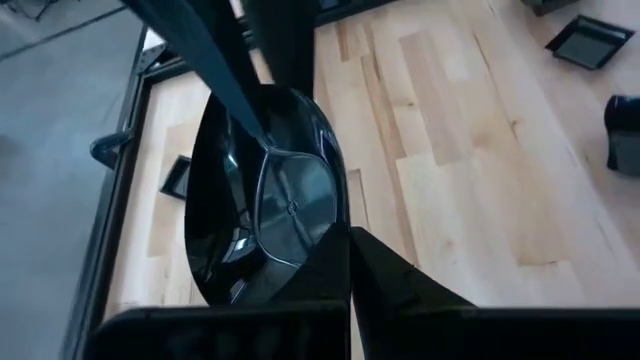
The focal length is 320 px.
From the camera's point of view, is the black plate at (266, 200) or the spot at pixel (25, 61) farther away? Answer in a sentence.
Depth comparison of the spot at pixel (25, 61) and the black plate at (266, 200): the farther is the spot at pixel (25, 61).

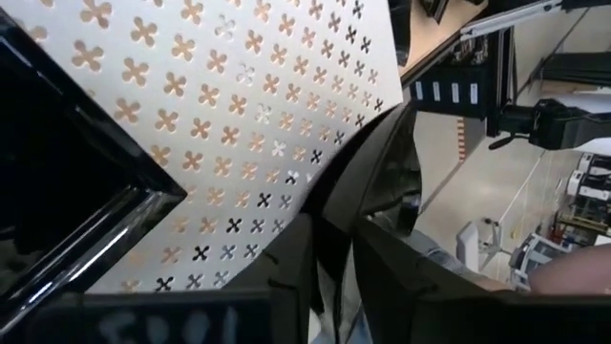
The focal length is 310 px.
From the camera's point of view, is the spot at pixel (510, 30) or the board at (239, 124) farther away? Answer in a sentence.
Depth comparison of the board at (239, 124) and the spot at pixel (510, 30): the farther is the spot at pixel (510, 30).

